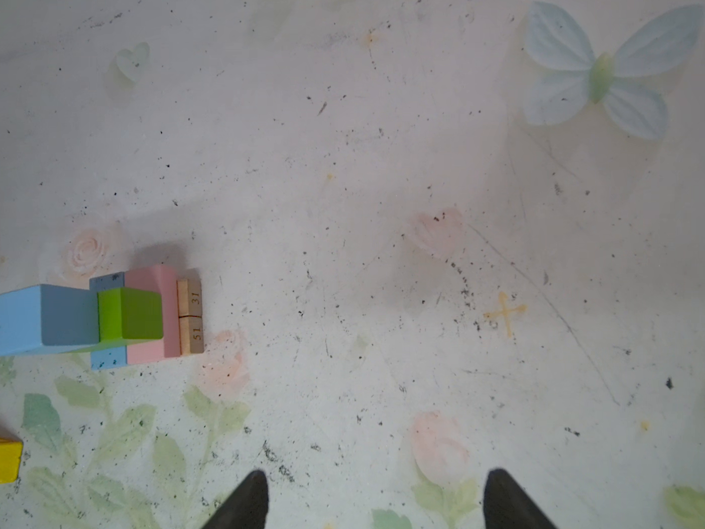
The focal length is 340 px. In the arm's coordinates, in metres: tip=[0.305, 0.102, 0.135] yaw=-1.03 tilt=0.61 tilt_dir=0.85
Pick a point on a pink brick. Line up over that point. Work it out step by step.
Pink brick: pixel (156, 277)
Going straight down, the gripper lands at: (413, 402)
Gap right in the picture ≈ -0.168 m
Gap up in the picture ≈ 0.076 m
Picture right, in the arm's axes = (cos(yaw), sin(yaw)) = (cos(-1.03), sin(-1.03)) = (0.515, -0.857)
Picture up, in the arm's axes = (-sin(yaw), cos(yaw)) = (0.857, 0.515)
Move = gap right × picture right + gap up × picture up = -0.168 × (0.515, -0.857) + 0.076 × (0.857, 0.515) = (-0.021, 0.183) m
Target = tip + move = (0.305, 0.102) + (-0.021, 0.183) = (0.284, 0.285) m
Distance to move = √((-0.021)² + 0.183²) = 0.184 m
Lined up before moving (within 0.02 m)? 0.184 ≥ 0.02, so no
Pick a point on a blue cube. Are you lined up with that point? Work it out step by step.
Blue cube: pixel (46, 317)
Going straight down, the gripper lands at: (413, 402)
Gap right in the picture ≈ -0.176 m
Gap up in the picture ≈ 0.049 m
Picture right, in the arm's axes = (cos(yaw), sin(yaw)) = (cos(-1.03), sin(-1.03)) = (0.515, -0.857)
Picture up, in the arm's axes = (-sin(yaw), cos(yaw)) = (0.857, 0.515)
Move = gap right × picture right + gap up × picture up = -0.176 × (0.515, -0.857) + 0.049 × (0.857, 0.515) = (-0.049, 0.176) m
Target = tip + move = (0.305, 0.102) + (-0.049, 0.176) = (0.256, 0.278) m
Distance to move = √((-0.049)² + 0.176²) = 0.183 m
Lined up (within 0.02 m)? 0.183 ≥ 0.02, so no
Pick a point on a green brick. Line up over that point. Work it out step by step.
Green brick: pixel (130, 309)
Going straight down, the gripper lands at: (413, 402)
Gap right in the picture ≈ -0.162 m
Gap up in the picture ≈ 0.055 m
Picture right, in the arm's axes = (cos(yaw), sin(yaw)) = (cos(-1.03), sin(-1.03)) = (0.515, -0.857)
Picture up, in the arm's axes = (-sin(yaw), cos(yaw)) = (0.857, 0.515)
Move = gap right × picture right + gap up × picture up = -0.162 × (0.515, -0.857) + 0.055 × (0.857, 0.515) = (-0.036, 0.167) m
Target = tip + move = (0.305, 0.102) + (-0.036, 0.167) = (0.269, 0.269) m
Distance to move = √((-0.036)² + 0.167²) = 0.171 m
Lined up before moving (within 0.02 m)? 0.171 ≥ 0.02, so no
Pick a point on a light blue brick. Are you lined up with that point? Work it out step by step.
Light blue brick: pixel (106, 359)
Going straight down, the gripper lands at: (413, 402)
Gap right in the picture ≈ -0.203 m
Gap up in the picture ≈ 0.026 m
Picture right, in the arm's axes = (cos(yaw), sin(yaw)) = (cos(-1.03), sin(-1.03)) = (0.515, -0.857)
Picture up, in the arm's axes = (-sin(yaw), cos(yaw)) = (0.857, 0.515)
Move = gap right × picture right + gap up × picture up = -0.203 × (0.515, -0.857) + 0.026 × (0.857, 0.515) = (-0.082, 0.187) m
Target = tip + move = (0.305, 0.102) + (-0.082, 0.187) = (0.223, 0.289) m
Distance to move = √((-0.082)² + 0.187²) = 0.204 m
Lined up (within 0.02 m)? 0.204 ≥ 0.02, so no
